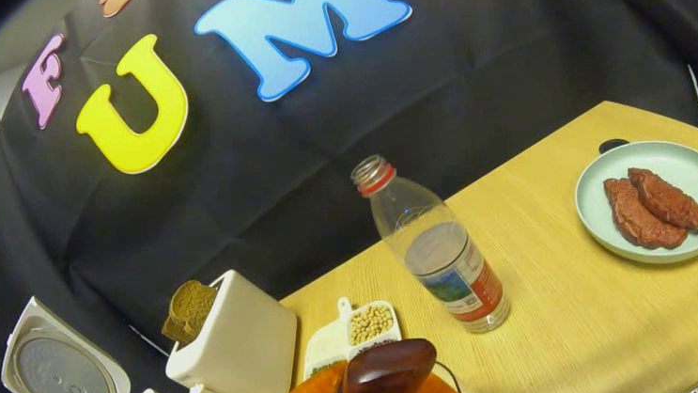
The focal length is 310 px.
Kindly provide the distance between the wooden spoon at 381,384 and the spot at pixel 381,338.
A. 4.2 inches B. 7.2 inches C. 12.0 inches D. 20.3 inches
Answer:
C
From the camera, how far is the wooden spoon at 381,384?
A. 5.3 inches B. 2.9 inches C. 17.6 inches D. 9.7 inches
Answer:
B
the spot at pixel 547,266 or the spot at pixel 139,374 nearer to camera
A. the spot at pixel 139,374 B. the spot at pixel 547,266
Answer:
B
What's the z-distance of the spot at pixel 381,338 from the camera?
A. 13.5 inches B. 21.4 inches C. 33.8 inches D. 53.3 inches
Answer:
A
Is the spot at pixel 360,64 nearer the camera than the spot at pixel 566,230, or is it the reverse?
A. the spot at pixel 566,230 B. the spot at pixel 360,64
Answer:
A
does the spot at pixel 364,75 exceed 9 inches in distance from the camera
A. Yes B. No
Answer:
A
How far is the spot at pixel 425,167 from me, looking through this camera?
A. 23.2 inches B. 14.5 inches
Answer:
A
